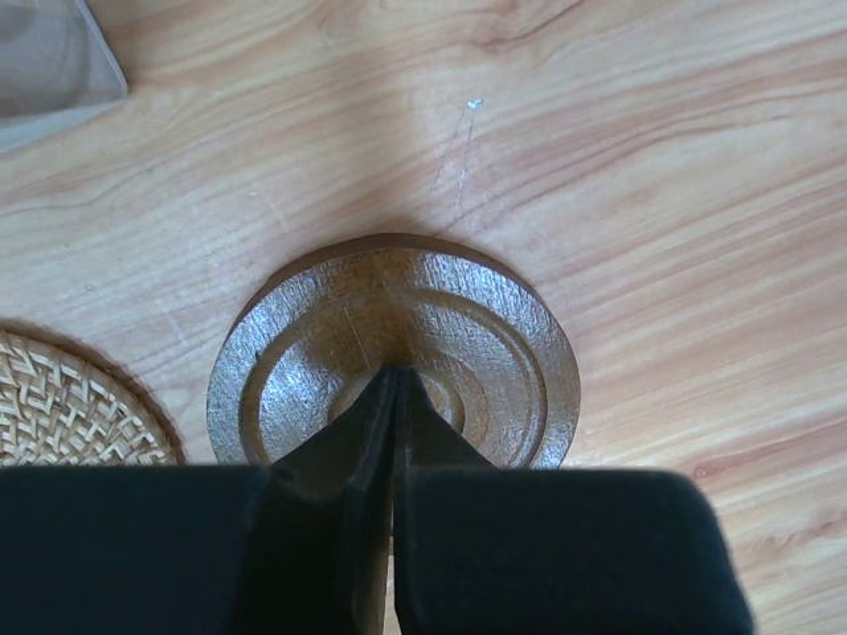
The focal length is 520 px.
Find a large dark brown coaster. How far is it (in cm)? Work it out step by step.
Position in the image: (368, 303)
Edge pixels: (222, 347), (573, 352)
Size in pixels = √((573 − 222)² + (352 − 347)²) = 351 px
Physical size ≈ 9.8 cm
Distance = focal length × physical size ÷ size in pixels = 520 × 9.8 ÷ 351 = 14.5 cm
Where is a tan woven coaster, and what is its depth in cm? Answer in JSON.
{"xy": [66, 416], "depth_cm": 14.6}
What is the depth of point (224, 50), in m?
0.11
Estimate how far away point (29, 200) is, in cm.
12.4
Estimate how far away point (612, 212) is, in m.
0.14
